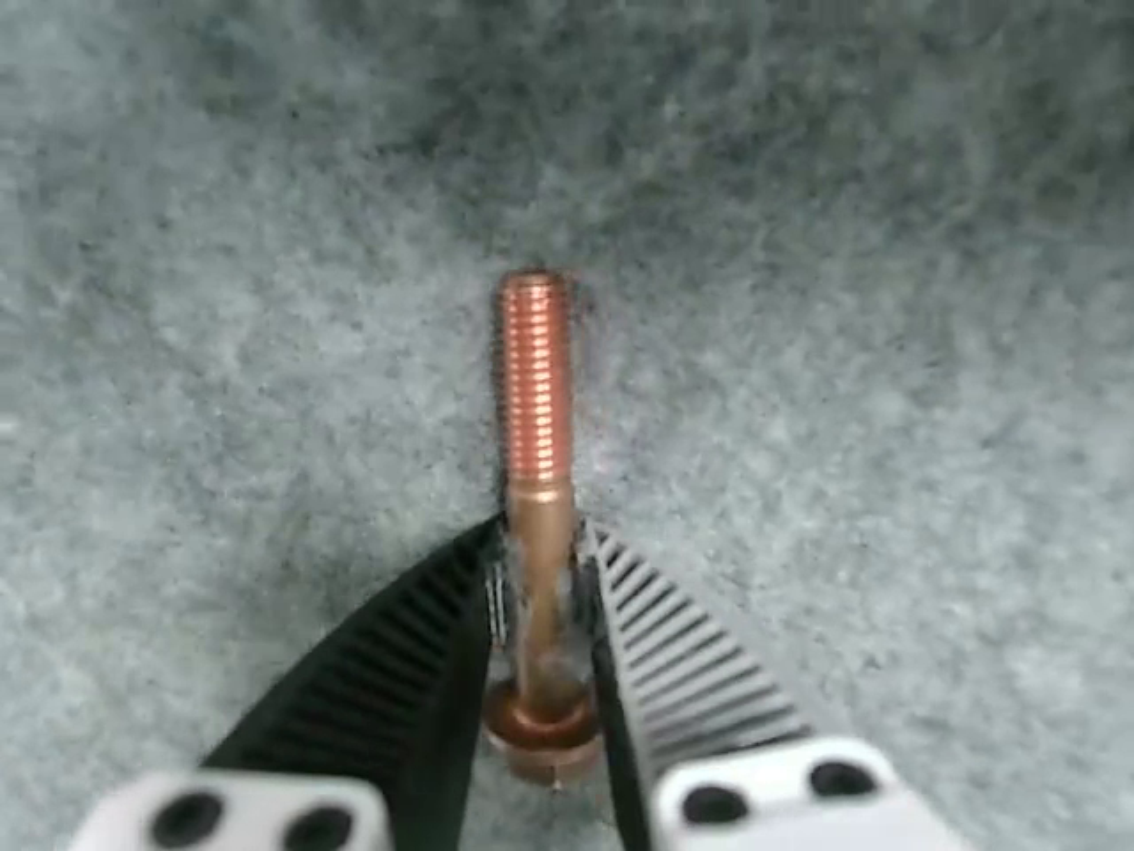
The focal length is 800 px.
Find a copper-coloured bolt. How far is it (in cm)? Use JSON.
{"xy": [537, 717], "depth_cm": 12.6}
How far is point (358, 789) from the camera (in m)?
0.07
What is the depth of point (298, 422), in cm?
12.8
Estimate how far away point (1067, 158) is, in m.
0.10
